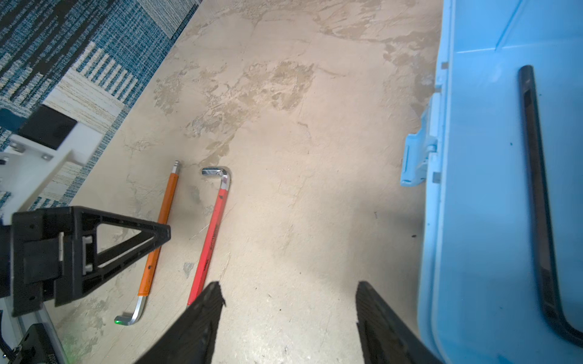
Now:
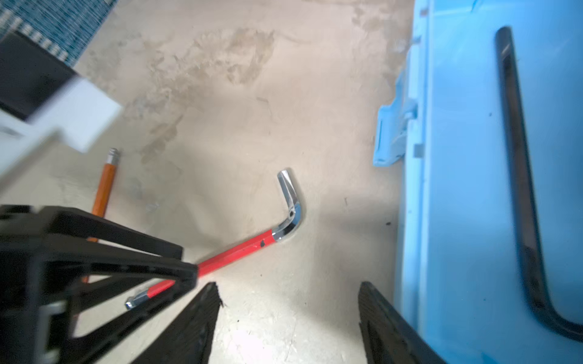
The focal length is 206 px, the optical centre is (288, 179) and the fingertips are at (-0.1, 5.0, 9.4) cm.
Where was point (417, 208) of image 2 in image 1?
[434, 223]
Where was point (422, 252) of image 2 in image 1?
[436, 260]
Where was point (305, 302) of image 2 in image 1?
[338, 298]
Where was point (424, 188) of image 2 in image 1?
[441, 207]
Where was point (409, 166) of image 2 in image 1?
[429, 189]
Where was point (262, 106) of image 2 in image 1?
[302, 129]
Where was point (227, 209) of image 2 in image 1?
[271, 215]
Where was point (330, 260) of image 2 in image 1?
[360, 264]
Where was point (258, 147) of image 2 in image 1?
[299, 164]
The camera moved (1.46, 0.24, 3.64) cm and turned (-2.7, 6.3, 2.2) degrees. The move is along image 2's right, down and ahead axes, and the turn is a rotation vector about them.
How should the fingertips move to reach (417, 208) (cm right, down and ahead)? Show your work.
Match in image 1: (434, 223)
Lens distortion: small
With the camera's turn undone = (434, 223) rotated by (2.7, -6.3, -2.2) degrees = (403, 206)
Disparity in x = 403 - 417 = -14 px
Pixels from centre = 403 - 288 = 115 px
Depth = (focal length × move right - pixels from centre × move ahead) / disparity = (206 × 1.46 - 115 × 3.64) / (-14) = (300.76 - 418.6) / (-14) = -117.84 / (-14) = 8.4 cm
Right of the camera = (x - centre x) × depth / focal length = (417 - 288) × 8.4 / 206 = 5.3 cm
Down from the camera = (y - centre y) × depth / focal length = (208 - 179) × 8.4 / 206 = 1.2 cm
Offset = (right, down, depth) - fingertips = (5.3, 1.2, 8.4) - (-0.1, 5.0, 9.4) = (5.4, -3.8, -1.0) cm
Between the fingers? no
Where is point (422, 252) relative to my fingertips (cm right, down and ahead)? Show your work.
Match in image 1: (436, 260)
Lens distortion: small
With the camera's turn undone = (436, 260) rotated by (2.7, -6.3, -2.2) degrees = (405, 239)
Disparity in x = 405 - 422 = -17 px
Pixels from centre = 405 - 288 = 117 px
Depth = (focal length × move right - pixels from centre × move ahead) / disparity = (206 × 1.46 - 117 × 3.64) / (-17) = (300.76 - 425.88) / (-17) = -125.12 / (-17) = 7.4 cm
Right of the camera ≈ 4.8 cm
Down from the camera ≈ 2.4 cm
Offset = (right, down, depth) - fingertips = (4.8, 2.4, 7.4) - (-0.1, 5.0, 9.4) = (4.9, -2.6, -2.0) cm
Between the fingers? no
